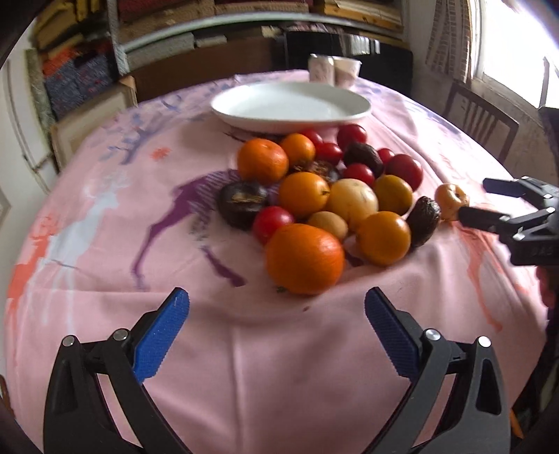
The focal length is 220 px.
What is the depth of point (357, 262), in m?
0.145
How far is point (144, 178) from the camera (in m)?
0.226
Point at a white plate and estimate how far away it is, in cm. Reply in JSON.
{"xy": [272, 108], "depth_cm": 32.8}
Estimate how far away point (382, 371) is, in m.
0.094
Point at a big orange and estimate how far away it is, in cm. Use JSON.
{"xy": [303, 256], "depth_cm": 11.2}
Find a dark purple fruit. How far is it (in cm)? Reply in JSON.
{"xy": [239, 200], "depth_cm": 16.6}
